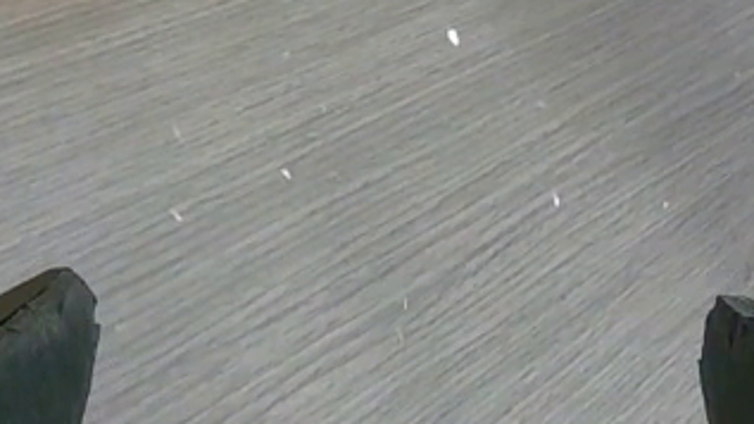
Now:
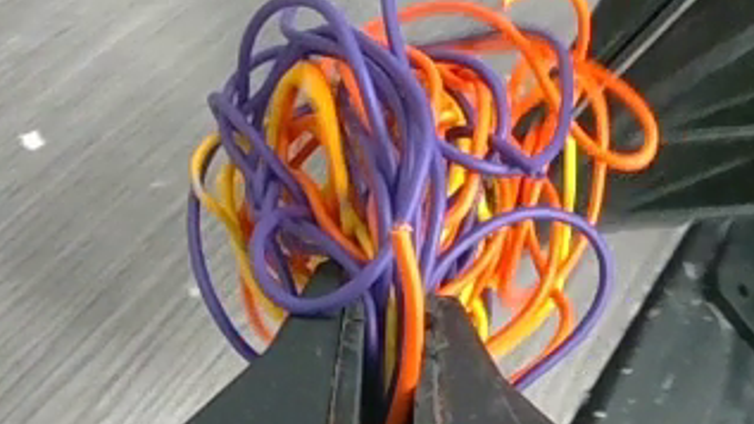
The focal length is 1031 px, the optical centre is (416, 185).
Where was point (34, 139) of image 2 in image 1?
[454, 36]
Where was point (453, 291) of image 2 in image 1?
moved
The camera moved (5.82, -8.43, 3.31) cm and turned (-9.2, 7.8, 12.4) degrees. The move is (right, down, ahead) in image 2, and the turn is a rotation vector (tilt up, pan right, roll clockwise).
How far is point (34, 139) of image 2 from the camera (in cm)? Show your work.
Same point in image 1: (454, 36)
Lens distortion: small
Corrected for the turn = (454, 36) rotated by (9.2, -7.8, -12.4) degrees = (260, -128)
Shift in y = -128 - 139 = -267 px
Pixels from centre = -128 - 185 = -313 px
Depth = (focal length · move down - pixels from centre · move ahead) / shift = (1031 · (-8.43) - (-313) · 3.31) / (-267) = (-8691.33 - (-1036.03)) / (-267) = -7655.3 / (-267) = 28.7 cm
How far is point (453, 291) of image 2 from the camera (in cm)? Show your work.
Same point in image 1: it moved, so can't triangulate
Depth ≈ 14.3 cm
